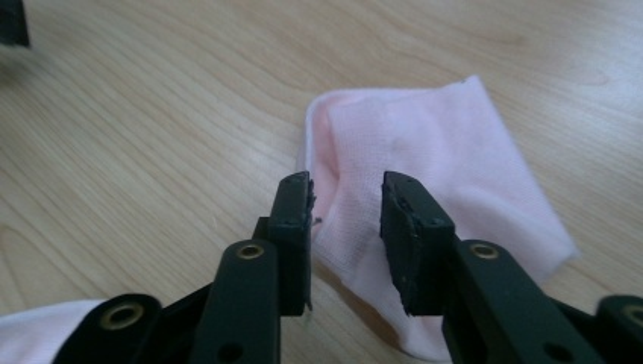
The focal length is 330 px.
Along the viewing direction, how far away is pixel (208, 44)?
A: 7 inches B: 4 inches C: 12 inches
A
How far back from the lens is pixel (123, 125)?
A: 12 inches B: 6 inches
B
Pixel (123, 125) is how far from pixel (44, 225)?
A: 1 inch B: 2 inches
B
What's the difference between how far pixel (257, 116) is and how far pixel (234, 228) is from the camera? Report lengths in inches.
1 inch
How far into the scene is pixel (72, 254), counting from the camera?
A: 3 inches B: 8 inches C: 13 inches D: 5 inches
D
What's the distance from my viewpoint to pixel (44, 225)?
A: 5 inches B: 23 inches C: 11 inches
A
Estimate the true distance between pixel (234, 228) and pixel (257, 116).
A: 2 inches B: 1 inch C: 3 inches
A
